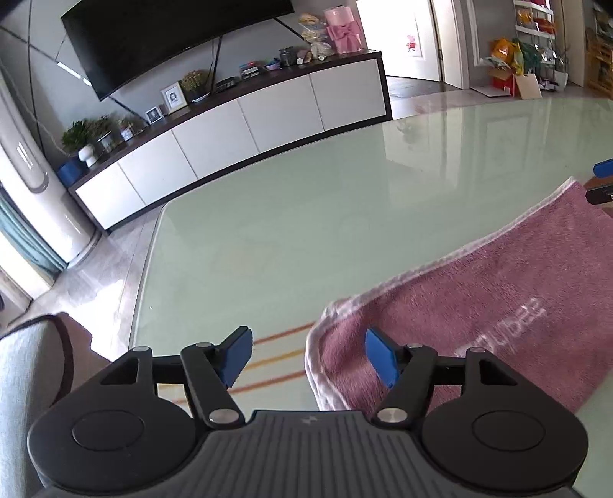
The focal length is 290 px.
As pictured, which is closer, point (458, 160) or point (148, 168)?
point (458, 160)

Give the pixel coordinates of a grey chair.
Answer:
(27, 383)

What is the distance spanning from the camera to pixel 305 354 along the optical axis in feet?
0.751

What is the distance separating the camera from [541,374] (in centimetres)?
15.2

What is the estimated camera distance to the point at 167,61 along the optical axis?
1.188 m

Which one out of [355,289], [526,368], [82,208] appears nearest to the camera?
[526,368]

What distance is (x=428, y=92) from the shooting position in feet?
5.821

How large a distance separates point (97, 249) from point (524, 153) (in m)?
2.070

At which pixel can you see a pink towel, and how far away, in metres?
(479, 307), 0.206 metres

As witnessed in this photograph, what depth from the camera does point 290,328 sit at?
10.11 inches

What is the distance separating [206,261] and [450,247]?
0.925ft

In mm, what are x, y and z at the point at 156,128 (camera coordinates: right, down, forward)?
(-793, -718, 1259)

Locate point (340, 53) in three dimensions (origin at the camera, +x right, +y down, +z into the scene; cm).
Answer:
(18.4, -116.0, 127.7)

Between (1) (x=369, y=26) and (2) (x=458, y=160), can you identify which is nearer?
(2) (x=458, y=160)

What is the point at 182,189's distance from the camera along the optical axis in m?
1.492

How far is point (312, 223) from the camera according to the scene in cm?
34.1

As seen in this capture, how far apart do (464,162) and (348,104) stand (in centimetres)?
121.7

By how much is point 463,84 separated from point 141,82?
7.282 feet

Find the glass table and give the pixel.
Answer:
(287, 215)

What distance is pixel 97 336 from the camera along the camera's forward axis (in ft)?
3.356
